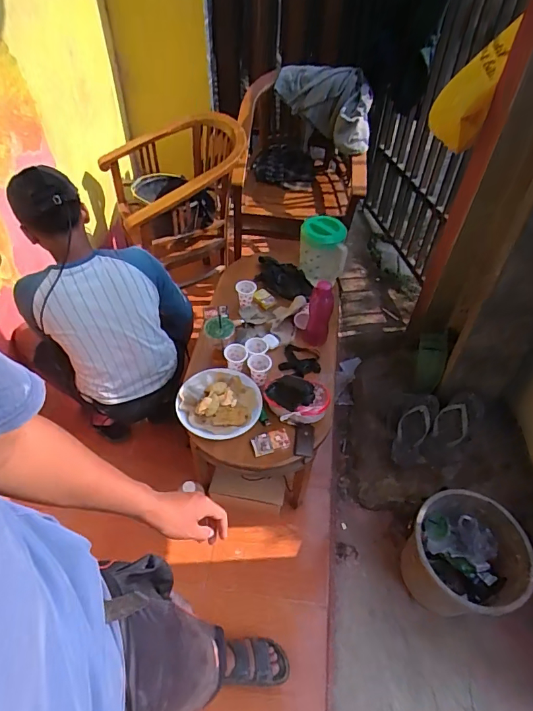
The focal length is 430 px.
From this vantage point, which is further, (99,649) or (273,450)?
(273,450)

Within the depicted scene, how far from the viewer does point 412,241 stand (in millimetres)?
2330

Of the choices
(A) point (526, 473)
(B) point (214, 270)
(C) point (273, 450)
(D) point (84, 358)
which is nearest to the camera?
(C) point (273, 450)

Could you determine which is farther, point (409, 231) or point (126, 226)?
point (409, 231)

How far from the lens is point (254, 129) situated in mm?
2252

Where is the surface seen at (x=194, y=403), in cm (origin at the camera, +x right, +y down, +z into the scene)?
(-20.9, 14.0, 124.3)

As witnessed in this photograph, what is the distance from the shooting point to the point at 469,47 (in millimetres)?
1871

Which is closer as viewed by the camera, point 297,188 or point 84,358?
point 84,358

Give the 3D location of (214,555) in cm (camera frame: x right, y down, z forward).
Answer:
(-17.5, 66.7, 142.3)

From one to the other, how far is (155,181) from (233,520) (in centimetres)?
141.5

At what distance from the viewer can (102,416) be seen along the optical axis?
1543 mm

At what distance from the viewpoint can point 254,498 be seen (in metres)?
1.496

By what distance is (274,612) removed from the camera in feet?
4.381

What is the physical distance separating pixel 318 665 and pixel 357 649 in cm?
15.0

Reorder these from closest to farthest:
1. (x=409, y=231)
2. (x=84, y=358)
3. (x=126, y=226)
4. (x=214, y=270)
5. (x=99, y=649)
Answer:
1. (x=99, y=649)
2. (x=84, y=358)
3. (x=126, y=226)
4. (x=214, y=270)
5. (x=409, y=231)

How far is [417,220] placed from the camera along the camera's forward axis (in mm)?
2258

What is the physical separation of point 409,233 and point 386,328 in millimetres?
588

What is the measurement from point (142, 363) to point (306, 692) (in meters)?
1.067

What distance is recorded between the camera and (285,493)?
151.4 cm

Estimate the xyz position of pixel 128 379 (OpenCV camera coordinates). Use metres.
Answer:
(-0.446, 0.078, 1.375)

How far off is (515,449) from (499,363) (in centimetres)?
32.9

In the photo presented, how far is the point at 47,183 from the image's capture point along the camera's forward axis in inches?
43.14

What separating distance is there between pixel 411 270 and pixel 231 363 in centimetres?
147.7
